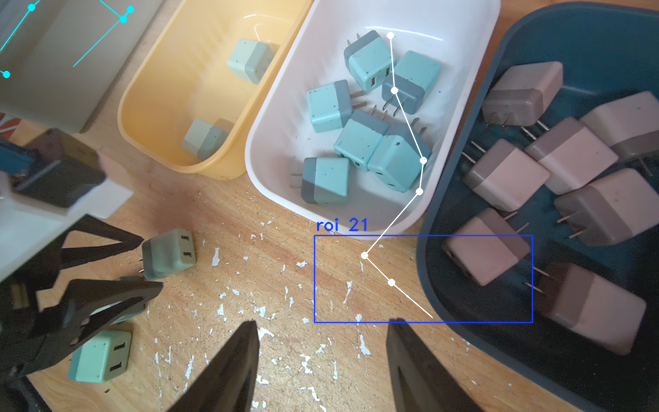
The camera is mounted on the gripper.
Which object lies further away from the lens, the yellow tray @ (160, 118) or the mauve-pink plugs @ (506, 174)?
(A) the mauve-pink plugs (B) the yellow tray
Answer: B
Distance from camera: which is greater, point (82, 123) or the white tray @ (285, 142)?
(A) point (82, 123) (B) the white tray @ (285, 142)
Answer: A
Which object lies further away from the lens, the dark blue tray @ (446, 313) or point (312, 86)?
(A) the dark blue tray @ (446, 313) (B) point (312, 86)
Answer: B
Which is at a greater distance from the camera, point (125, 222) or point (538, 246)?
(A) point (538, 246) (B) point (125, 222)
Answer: B
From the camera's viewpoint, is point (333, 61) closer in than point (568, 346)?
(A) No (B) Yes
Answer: A
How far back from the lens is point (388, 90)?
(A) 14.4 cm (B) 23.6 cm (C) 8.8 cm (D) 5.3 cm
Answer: B
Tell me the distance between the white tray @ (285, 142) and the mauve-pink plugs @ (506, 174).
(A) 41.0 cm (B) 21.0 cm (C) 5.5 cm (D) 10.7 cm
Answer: B
